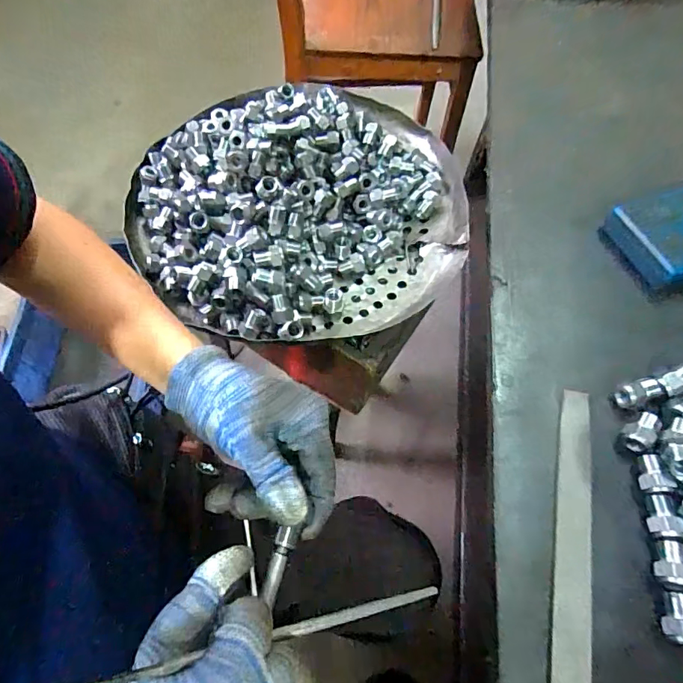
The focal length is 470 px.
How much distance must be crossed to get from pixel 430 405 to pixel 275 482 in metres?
0.821

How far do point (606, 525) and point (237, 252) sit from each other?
0.381 metres

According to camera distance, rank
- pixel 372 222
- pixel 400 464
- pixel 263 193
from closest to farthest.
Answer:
pixel 263 193, pixel 372 222, pixel 400 464

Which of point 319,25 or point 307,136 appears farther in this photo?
point 319,25

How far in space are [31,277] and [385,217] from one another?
1.214 ft

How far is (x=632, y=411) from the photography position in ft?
1.350

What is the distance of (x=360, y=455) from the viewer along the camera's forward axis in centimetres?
98.3

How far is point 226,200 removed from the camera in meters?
0.491

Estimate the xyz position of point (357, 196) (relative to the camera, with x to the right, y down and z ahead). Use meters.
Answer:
(0.015, -0.168, 0.553)

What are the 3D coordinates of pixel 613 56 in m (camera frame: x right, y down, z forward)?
(0.354, -0.380, 0.672)

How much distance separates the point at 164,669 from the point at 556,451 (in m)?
0.319

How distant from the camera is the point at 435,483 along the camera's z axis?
95.4 cm

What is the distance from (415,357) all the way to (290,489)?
0.868 m

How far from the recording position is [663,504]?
370 millimetres

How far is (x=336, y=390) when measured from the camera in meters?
0.549

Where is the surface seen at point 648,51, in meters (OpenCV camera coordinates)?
(0.398, -0.382, 0.672)

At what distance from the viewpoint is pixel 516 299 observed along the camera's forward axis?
1.567 feet

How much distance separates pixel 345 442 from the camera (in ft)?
3.241

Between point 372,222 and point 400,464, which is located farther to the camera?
point 400,464

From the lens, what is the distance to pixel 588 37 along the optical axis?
69.9 centimetres

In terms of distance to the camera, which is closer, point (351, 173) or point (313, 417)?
point (313, 417)

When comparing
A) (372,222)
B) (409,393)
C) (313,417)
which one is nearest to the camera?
(313,417)
